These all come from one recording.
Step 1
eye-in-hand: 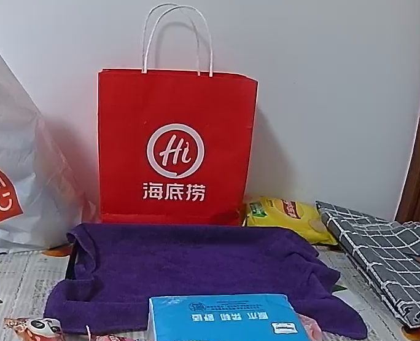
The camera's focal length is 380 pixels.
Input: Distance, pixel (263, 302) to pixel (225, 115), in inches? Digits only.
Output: 11.2
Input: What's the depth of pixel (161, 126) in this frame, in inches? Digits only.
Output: 21.7
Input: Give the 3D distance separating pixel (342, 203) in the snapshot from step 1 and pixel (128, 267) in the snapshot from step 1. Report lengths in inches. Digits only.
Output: 19.9
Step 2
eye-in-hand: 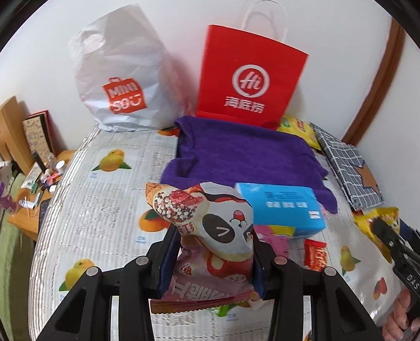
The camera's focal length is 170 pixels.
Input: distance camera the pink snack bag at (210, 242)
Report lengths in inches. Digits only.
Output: 2.9
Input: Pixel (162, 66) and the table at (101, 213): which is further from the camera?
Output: pixel (162, 66)
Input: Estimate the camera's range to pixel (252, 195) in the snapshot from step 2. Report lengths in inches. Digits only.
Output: 9.7
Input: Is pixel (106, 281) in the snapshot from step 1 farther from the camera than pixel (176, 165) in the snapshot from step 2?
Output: yes
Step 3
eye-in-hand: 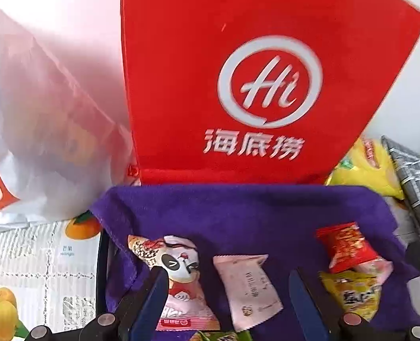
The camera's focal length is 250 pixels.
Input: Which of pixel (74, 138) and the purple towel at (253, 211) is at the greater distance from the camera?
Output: purple towel at (253, 211)
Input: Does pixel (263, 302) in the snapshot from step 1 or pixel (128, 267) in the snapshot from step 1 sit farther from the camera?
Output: pixel (128, 267) in the snapshot from step 1
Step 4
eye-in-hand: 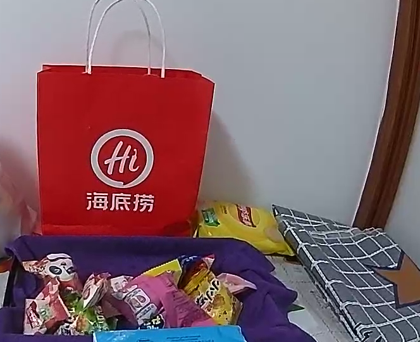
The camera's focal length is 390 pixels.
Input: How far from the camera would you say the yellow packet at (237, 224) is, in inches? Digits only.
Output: 25.6
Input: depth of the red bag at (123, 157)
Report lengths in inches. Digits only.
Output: 20.5
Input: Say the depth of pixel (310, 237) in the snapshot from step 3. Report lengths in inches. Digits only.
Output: 10.4
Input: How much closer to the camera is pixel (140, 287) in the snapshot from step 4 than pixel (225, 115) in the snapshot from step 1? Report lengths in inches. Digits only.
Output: 5.9
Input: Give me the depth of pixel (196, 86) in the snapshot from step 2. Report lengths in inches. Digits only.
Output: 18.4
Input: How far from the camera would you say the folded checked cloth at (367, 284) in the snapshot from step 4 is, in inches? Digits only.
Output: 23.7
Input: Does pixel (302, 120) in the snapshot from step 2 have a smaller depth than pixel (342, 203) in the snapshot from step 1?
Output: yes
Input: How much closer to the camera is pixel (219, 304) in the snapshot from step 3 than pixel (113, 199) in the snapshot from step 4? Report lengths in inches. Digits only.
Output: 13.1
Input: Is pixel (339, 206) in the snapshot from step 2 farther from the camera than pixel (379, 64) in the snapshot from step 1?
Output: no
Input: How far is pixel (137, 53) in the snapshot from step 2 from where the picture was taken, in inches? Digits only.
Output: 9.7
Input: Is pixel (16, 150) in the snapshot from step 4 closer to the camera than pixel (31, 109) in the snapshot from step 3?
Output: no
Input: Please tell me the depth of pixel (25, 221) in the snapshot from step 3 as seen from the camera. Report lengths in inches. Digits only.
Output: 8.6
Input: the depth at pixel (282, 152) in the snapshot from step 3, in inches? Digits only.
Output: 9.4
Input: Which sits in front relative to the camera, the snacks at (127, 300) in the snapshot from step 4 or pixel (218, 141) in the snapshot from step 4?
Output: snacks at (127, 300) in the snapshot from step 4
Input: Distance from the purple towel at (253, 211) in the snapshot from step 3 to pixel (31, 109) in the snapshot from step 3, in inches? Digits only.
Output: 9.7
